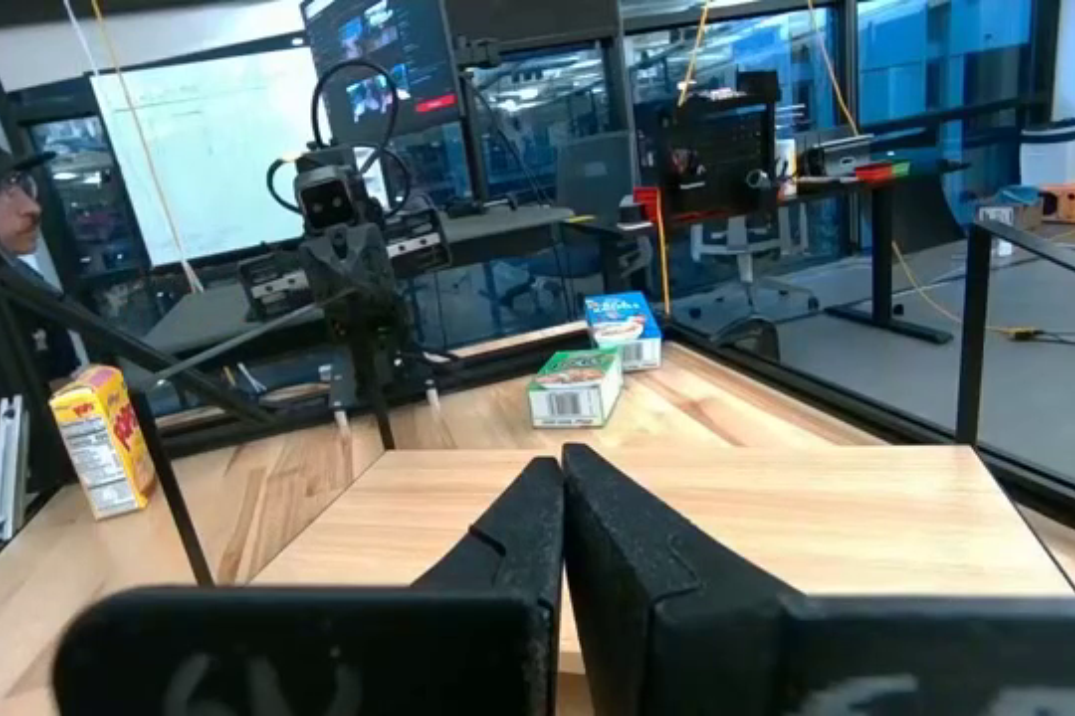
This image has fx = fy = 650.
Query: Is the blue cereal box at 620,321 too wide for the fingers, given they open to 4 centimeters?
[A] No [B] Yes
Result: [B]
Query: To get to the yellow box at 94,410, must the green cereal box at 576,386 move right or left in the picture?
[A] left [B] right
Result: [A]
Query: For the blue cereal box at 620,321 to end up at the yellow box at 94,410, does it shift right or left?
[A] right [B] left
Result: [B]
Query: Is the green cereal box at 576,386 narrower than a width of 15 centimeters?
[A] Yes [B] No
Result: [A]
